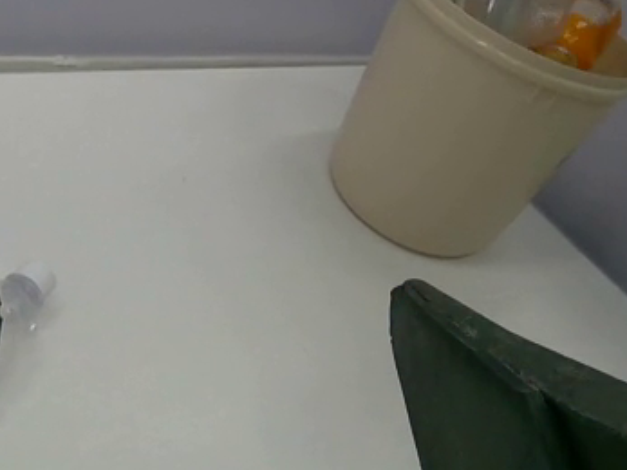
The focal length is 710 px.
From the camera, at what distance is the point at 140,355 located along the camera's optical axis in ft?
1.725

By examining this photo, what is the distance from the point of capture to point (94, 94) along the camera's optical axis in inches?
29.29

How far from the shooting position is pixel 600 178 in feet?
3.009

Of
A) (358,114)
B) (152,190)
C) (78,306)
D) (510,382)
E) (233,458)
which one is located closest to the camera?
(510,382)

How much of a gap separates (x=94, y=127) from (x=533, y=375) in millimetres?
667

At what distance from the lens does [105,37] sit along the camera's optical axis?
81.5 centimetres

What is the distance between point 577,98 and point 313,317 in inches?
11.42

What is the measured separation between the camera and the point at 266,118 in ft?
2.755

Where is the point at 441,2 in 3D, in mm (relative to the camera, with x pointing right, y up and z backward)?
(110, 201, -622)

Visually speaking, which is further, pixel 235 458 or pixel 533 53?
pixel 533 53

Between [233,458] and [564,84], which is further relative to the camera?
[564,84]

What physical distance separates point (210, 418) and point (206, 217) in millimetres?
217

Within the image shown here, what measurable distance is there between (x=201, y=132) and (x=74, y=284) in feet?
0.906

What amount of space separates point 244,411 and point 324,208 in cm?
28.3

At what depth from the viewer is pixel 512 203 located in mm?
723

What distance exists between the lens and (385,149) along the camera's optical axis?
70.9 centimetres

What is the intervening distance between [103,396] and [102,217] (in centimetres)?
18.5

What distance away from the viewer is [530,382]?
3.75 inches

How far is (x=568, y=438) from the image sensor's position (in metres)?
0.083

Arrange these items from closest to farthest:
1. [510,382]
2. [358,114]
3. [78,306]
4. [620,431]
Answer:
[620,431] → [510,382] → [78,306] → [358,114]

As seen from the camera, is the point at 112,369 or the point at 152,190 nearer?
the point at 112,369

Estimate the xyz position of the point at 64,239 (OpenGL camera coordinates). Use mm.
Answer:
(-211, -4, -578)

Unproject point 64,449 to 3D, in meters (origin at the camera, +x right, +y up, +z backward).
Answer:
(-0.163, -0.140, -0.449)
